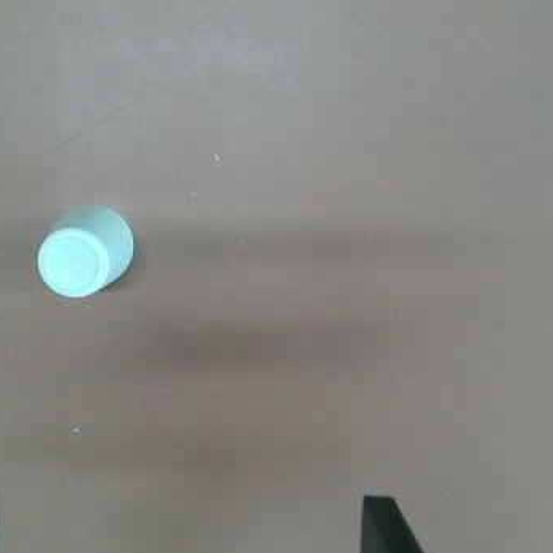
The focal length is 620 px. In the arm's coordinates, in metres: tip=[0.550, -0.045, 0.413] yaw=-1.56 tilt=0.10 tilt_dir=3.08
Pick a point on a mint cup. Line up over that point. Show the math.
Mint cup: at (84, 254)
Where the gripper would land: (213, 253)
Error right in the picture ≈ -0.098 m
Error up in the picture ≈ 0.016 m
Picture right, in the arm's axes = (cos(yaw), sin(yaw)) = (cos(-1.56), sin(-1.56)) = (0.011, -1.000)
Picture up, in the arm's axes = (-sin(yaw), cos(yaw)) = (1.000, 0.011)
Move = error right × picture right + error up × picture up = -0.098 × (0.011, -1.000) + 0.016 × (1.000, 0.011) = (0.015, 0.098) m
New position = tip + move = (0.550, -0.045) + (0.015, 0.098) = (0.565, 0.053) m
Distance to move = √(0.015² + 0.098²) = 0.099 m
Lined up before the move (within 0.02 m)? 0.099 ≥ 0.02, so no
